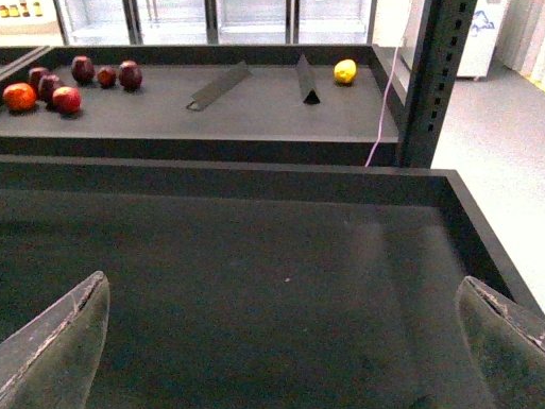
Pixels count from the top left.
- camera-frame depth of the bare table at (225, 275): 66.5 cm
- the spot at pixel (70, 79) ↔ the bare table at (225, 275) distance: 111.3 cm
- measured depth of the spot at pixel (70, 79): 140.9 cm
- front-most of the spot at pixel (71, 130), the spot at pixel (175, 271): the spot at pixel (175, 271)
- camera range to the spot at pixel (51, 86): 120.6 cm
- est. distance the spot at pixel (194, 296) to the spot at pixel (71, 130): 70.0 cm
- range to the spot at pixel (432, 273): 67.9 cm
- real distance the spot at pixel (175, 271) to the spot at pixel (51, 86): 86.5 cm
